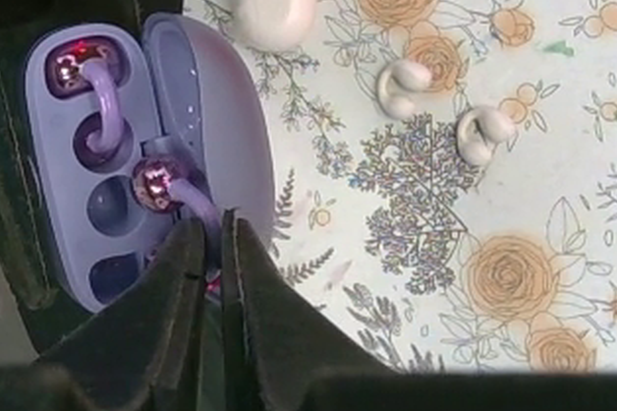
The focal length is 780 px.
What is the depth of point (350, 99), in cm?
37.5
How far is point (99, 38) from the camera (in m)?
0.160
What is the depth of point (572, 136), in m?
0.352
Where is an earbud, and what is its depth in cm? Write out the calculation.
Pixel: (484, 126)
Edges: (461, 153), (502, 112)
Span in the image = √((502 - 461)² + (153 - 112)²) = 58 px
Real span ≈ 2.6 cm
Distance = focal length · real span / span in the image = 780 · 2.6 / 58 = 35.0 cm
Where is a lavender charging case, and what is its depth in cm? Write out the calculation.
Pixel: (187, 87)
Edges: (40, 179), (266, 128)
Span in the image = √((266 - 40)² + (179 - 128)²) = 232 px
Real span ≈ 4.7 cm
Distance = focal length · real span / span in the image = 780 · 4.7 / 232 = 15.8 cm
